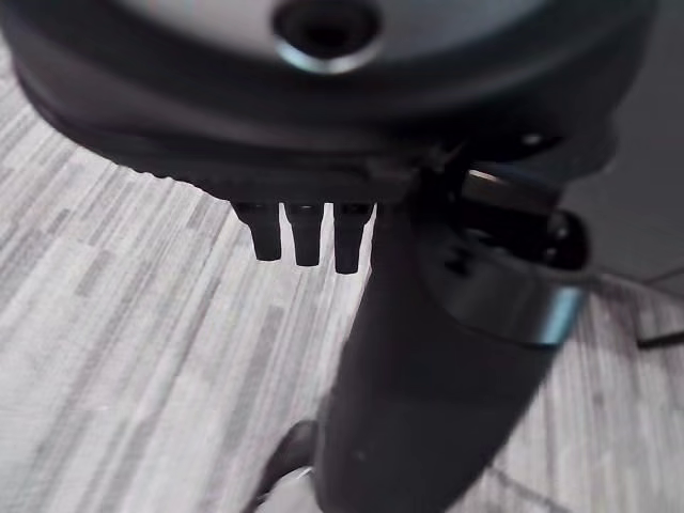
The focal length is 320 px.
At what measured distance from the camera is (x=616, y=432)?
66.9cm

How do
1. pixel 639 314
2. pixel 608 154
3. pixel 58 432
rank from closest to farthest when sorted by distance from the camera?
pixel 608 154
pixel 58 432
pixel 639 314

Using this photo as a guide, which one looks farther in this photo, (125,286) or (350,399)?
(125,286)

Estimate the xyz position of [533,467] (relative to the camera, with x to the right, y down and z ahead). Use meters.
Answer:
(0.361, 0.374, 0.597)

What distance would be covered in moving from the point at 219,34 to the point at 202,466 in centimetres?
59.2

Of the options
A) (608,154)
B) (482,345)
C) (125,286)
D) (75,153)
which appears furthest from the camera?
(75,153)

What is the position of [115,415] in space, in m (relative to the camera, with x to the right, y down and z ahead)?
(-0.348, 0.229, 0.497)

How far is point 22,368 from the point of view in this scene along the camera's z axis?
49.8 centimetres

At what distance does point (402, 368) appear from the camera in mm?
101

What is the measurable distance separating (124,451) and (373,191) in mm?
602

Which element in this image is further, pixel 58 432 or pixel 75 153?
pixel 75 153

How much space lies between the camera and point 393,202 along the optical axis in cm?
7.4

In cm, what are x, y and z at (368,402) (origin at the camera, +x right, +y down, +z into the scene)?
(1.0, 5.0, 11.9)

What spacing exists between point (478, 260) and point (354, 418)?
9.0 cm

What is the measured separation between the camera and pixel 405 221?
7.6 centimetres

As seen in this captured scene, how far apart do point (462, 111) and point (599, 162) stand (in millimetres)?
32

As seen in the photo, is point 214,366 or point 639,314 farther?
point 639,314

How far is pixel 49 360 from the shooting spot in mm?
511

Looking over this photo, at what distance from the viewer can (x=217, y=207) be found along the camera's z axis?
0.689 metres

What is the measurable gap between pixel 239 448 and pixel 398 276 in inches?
21.37

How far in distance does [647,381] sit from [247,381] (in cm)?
90.9

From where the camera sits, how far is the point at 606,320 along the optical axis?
79.7cm

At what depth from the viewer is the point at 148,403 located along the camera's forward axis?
512mm
